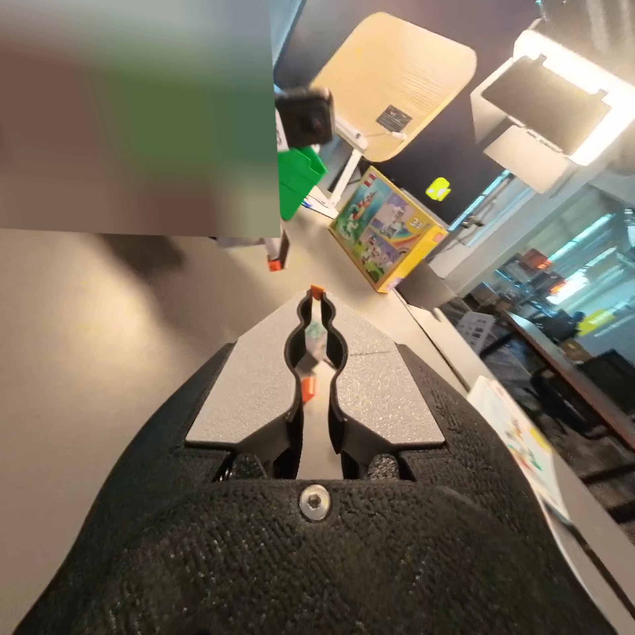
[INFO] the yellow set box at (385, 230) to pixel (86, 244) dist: 40.8 centimeters.
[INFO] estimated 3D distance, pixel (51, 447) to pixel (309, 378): 15.1 centimeters.
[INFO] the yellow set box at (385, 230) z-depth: 46.7 centimeters.
